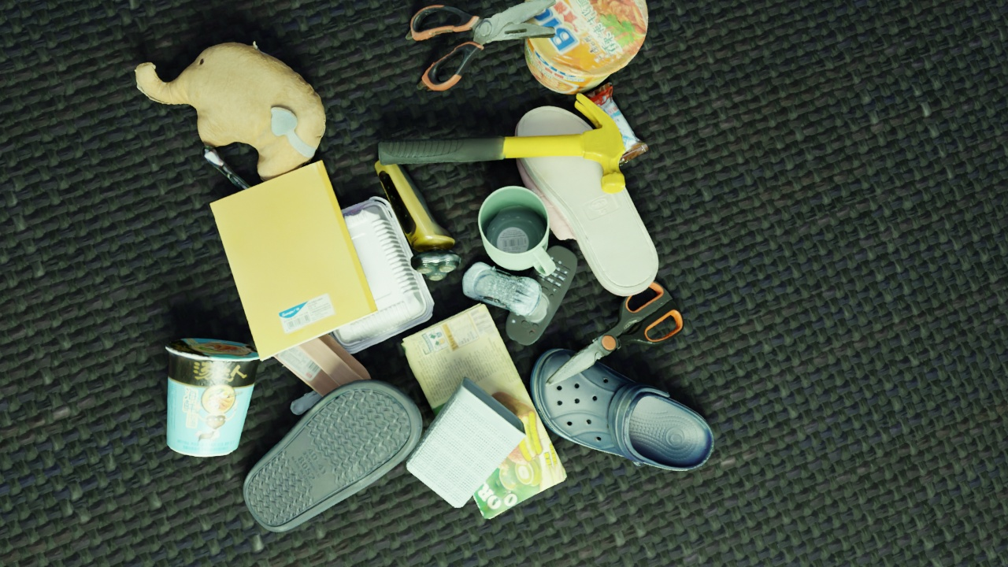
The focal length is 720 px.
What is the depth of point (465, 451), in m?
0.77
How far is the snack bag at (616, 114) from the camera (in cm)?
95.1
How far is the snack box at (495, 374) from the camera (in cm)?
89.2
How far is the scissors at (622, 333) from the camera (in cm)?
89.7
